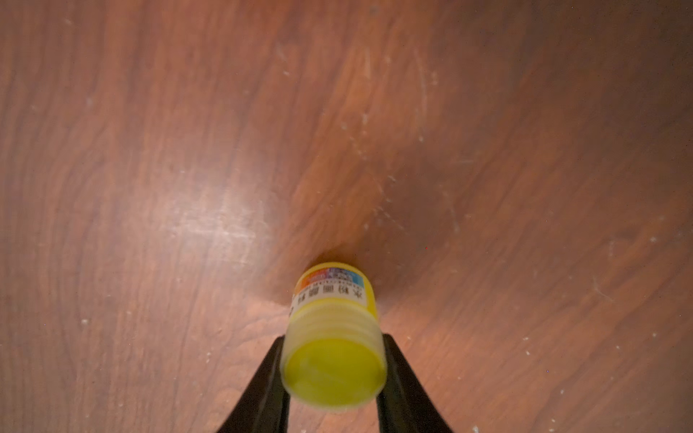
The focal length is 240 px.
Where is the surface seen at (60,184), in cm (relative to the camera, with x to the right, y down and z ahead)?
(-10.3, -1.0, 9.0)

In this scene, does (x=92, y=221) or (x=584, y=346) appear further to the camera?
(x=584, y=346)

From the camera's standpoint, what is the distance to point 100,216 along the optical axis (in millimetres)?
95

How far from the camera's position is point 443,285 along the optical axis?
4.44 inches

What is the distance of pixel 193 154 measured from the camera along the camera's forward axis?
0.089m

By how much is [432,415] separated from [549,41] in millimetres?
116

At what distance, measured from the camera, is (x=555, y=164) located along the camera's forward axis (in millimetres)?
97

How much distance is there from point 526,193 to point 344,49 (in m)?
0.089

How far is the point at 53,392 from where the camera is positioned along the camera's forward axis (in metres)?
0.121

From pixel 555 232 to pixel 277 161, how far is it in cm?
12.3

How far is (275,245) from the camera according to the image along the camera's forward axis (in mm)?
102

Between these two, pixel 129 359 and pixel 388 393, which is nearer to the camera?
pixel 388 393

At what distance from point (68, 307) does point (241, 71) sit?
12.2 centimetres

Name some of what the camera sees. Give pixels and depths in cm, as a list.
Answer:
- yellow paint can (334, 336): 7.1 cm

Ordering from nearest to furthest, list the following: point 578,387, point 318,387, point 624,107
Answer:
point 318,387 < point 624,107 < point 578,387

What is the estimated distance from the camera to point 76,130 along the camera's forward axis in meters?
0.085

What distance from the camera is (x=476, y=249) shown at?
0.108 meters

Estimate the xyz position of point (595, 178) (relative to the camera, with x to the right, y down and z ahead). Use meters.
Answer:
(0.107, -0.013, 0.100)
